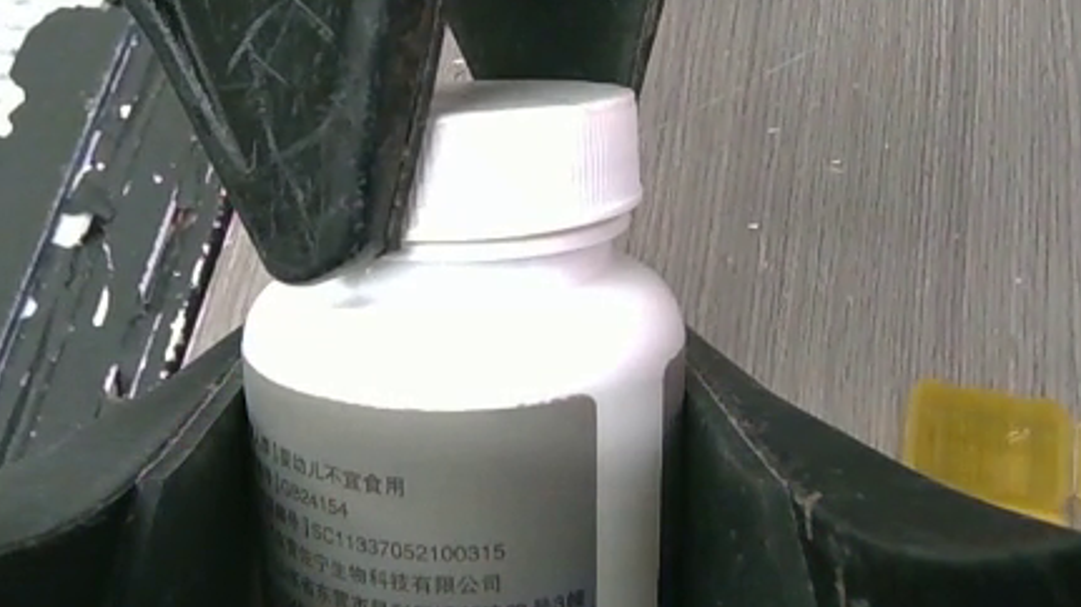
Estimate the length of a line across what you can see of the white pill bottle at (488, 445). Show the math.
True size ≈ 4.6 cm
Edges: (254, 445), (683, 445)
Size in pixels = 683 - 254 = 429 px
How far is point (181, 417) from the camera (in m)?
0.102
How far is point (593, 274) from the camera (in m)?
0.100
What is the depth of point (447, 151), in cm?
9.4
